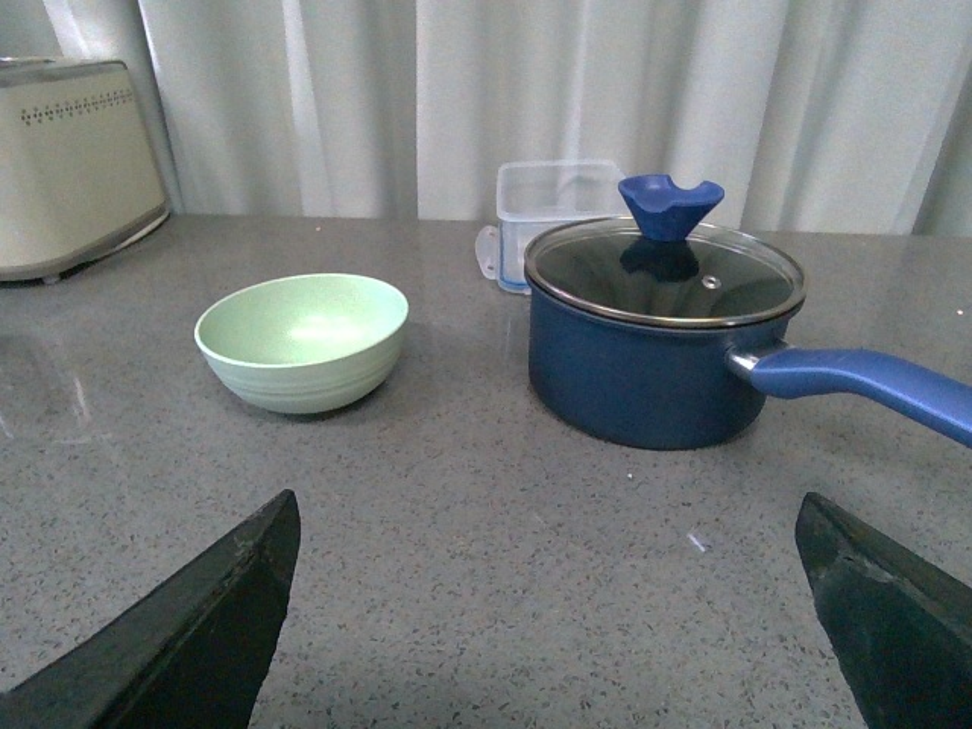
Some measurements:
1. From the wrist camera view, is the green bowl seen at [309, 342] on the gripper's left side? (yes/no)
Yes
